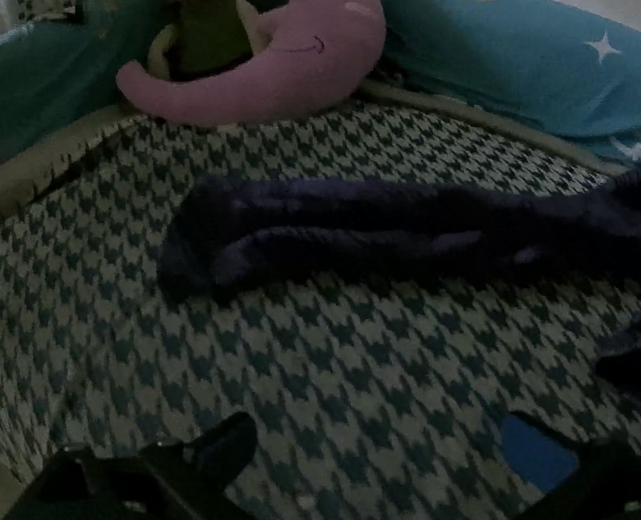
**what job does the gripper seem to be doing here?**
probably handling or folding the dark cloth

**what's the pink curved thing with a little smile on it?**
it's a crescent moon shaped plush pillow.

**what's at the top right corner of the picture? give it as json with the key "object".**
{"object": "teal pillow with white stars"}

**Need to know if pixel column 268, row 381 is further from the camera than pixel column 112, row 137. Yes or no?**
no

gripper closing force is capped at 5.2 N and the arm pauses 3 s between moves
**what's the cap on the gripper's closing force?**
5.2 N

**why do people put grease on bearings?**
grease cuts down friction and wear so the bearing turns smoothly and lasts longer.

**Tell me how far into the scene pixel column 558, row 159 sits, measured from the camera. [cm] Leave out the unit.**
40.7

